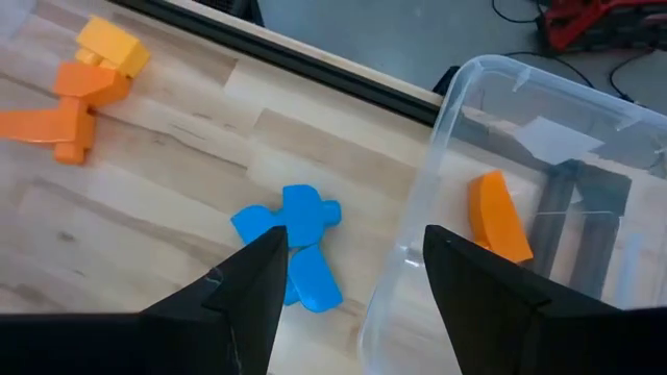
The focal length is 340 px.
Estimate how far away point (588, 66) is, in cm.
132.1
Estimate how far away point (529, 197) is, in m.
0.388
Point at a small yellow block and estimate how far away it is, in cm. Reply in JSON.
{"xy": [102, 41], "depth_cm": 38.2}
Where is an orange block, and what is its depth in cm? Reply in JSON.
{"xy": [496, 225], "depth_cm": 34.9}
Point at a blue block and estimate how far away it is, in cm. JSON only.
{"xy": [309, 271], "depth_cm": 33.9}
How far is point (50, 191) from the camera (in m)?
0.381
